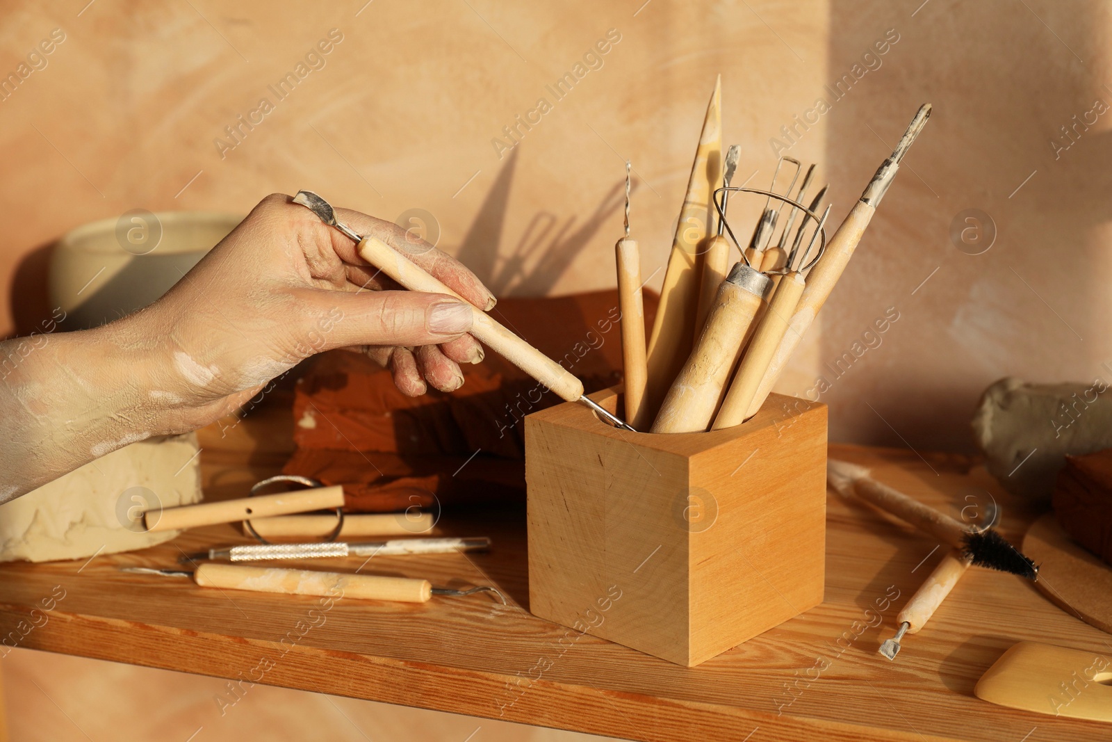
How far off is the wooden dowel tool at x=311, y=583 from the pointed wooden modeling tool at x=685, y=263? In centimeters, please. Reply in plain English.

Going straight from the pointed wooden modeling tool at x=685, y=263 to the wooden dowel tool at x=311, y=583 covers 24.0 centimeters.

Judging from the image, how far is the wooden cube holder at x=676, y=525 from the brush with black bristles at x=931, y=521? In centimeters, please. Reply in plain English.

Going straight from the wooden cube holder at x=676, y=525 to the brush with black bristles at x=931, y=521 covers 18.8 centimeters.

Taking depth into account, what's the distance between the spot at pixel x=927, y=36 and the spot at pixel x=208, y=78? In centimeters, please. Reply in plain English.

The distance separating the spot at pixel x=927, y=36 and the spot at pixel x=208, y=78 is roughly 48.0 centimeters.

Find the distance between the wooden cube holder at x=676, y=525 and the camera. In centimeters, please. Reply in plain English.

The range from the camera to the wooden cube holder at x=676, y=525 is 59.1 centimeters.

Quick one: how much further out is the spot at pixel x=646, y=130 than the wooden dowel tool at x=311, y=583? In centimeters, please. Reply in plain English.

The depth of the spot at pixel x=646, y=130 minus the depth of the wooden dowel tool at x=311, y=583 comes out to 19.1 centimeters.

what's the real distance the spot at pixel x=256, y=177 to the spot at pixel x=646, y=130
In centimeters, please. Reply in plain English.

The segment joining the spot at pixel x=256, y=177 and the spot at pixel x=646, y=130 has a length of 27.8 centimeters.

